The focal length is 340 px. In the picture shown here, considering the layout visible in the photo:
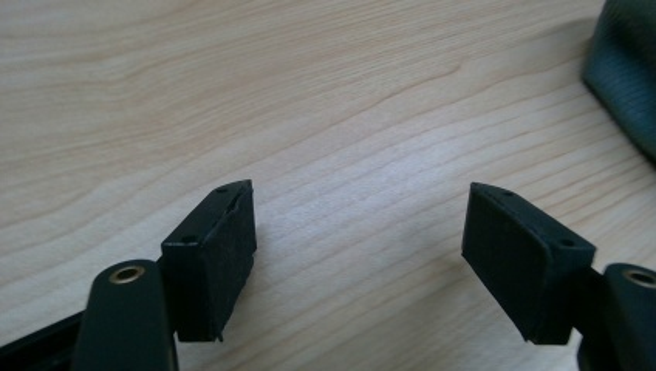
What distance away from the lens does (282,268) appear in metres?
0.10

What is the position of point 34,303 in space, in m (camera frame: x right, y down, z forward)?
(-0.081, 0.033, 0.093)

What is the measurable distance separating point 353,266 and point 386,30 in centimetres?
12.1

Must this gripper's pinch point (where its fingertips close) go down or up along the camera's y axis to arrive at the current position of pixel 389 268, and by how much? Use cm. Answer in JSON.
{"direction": "down", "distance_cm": 1.8}

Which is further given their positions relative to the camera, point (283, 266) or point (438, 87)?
point (438, 87)

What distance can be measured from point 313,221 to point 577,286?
0.07 meters

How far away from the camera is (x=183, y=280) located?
0.210 feet

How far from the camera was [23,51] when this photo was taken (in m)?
0.14

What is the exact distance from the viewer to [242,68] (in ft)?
0.47

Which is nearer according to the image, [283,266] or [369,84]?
[283,266]

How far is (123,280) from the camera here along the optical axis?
6.0 cm

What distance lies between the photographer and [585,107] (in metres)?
0.15

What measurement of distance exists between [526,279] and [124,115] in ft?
0.46

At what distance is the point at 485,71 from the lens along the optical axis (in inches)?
6.13

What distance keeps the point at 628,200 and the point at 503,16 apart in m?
0.11

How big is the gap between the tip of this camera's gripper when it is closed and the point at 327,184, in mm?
14

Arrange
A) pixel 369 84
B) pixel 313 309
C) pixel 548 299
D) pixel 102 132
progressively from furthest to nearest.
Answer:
pixel 369 84
pixel 102 132
pixel 313 309
pixel 548 299

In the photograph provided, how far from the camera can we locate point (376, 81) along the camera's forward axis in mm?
147

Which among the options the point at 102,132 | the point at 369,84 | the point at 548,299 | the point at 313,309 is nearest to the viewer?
the point at 548,299

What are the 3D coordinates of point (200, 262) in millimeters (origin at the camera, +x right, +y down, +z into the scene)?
(-24, 14, 63)

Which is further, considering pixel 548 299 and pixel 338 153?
pixel 338 153

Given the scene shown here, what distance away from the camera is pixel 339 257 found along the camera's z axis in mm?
106

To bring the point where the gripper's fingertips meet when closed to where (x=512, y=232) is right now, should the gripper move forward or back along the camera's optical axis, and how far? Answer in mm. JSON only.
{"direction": "back", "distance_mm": 42}

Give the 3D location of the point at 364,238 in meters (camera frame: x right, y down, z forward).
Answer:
(0.012, 0.017, 0.110)

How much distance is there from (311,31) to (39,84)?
115mm

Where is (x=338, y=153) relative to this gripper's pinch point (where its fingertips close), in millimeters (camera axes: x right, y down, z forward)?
(-6, -19, 12)

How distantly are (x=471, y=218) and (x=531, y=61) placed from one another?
0.12 meters
